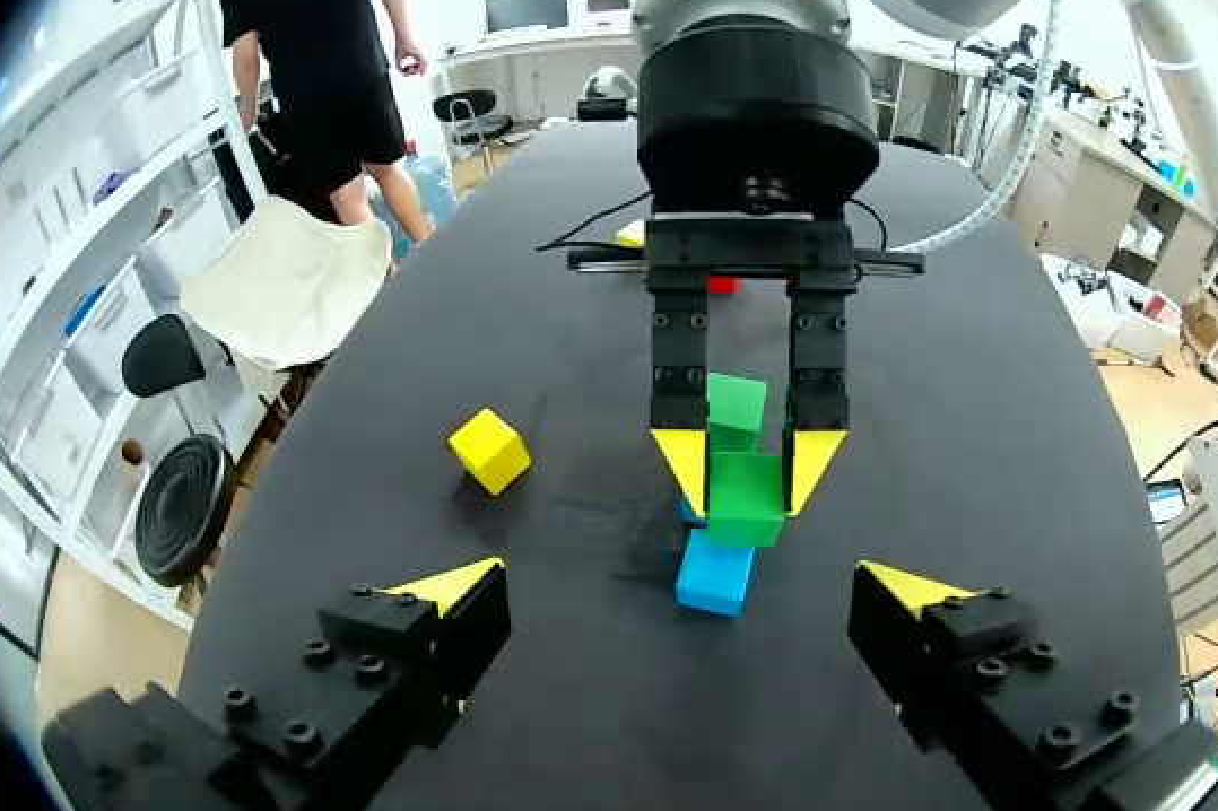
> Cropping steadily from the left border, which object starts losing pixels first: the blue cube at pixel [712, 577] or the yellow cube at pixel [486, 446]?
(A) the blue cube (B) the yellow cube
(B)
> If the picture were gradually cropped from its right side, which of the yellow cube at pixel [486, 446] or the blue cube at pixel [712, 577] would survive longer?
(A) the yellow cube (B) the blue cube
(A)
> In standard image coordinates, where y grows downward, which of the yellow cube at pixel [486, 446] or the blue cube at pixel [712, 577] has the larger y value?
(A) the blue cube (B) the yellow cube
(A)
